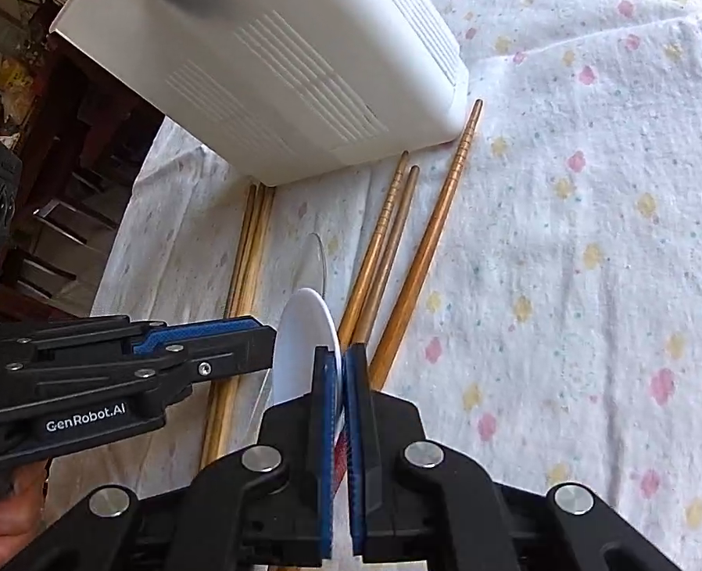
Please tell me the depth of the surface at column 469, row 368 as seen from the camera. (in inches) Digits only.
6.7

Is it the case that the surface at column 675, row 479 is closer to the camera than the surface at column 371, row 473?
Nope.

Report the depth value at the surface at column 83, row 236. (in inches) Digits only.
104.3

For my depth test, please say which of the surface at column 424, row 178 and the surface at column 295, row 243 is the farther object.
surface at column 295, row 243

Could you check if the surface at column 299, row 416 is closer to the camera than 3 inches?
Nope.

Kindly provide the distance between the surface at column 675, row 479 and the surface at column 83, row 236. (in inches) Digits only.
122.1

